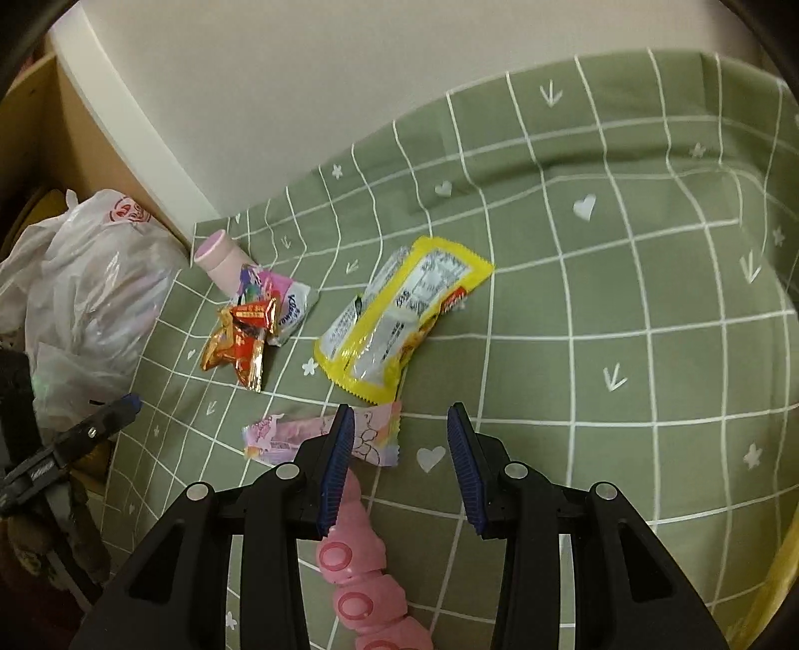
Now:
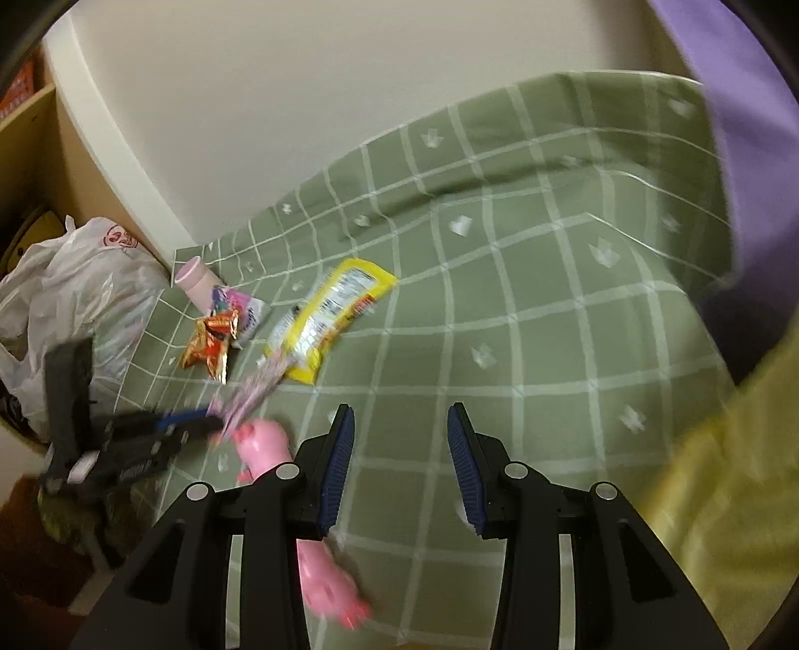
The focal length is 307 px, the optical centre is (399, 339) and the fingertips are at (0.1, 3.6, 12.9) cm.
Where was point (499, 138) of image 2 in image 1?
[632, 107]
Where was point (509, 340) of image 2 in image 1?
[646, 359]
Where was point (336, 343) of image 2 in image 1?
[421, 351]
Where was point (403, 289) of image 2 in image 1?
[500, 280]
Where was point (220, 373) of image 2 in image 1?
[254, 379]
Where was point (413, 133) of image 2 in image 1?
[521, 85]
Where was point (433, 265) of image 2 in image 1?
[548, 255]
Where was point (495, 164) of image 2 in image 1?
[623, 137]
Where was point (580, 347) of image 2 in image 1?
[719, 373]
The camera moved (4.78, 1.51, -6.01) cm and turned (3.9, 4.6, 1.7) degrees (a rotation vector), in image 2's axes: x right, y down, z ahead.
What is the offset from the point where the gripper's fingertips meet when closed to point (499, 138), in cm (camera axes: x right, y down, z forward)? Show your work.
In image 1: (632, 107)
Lens distortion: too large to triangulate
Estimated depth ~ 17.5 cm
Right of the camera ~ 7.1 cm
Down from the camera ~ -14.2 cm
From the fingertips = (right, down, depth) - fingertips = (7.1, -14.2, 17.5) - (0.1, 3.6, 12.9) = (7.0, -17.8, 4.6) cm
Would the fingertips close on that exact spot? no
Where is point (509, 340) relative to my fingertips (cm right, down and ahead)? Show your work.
In image 1: (646, 359)
Lens distortion: too large to triangulate
Estimated depth ~ 19.0 cm
Right of the camera ~ 7.1 cm
Down from the camera ~ 0.1 cm
From the fingertips = (right, down, depth) - fingertips = (7.1, 0.1, 19.0) - (0.1, 3.6, 12.9) = (7.0, -3.5, 6.1) cm
Would the fingertips close on that exact spot? no
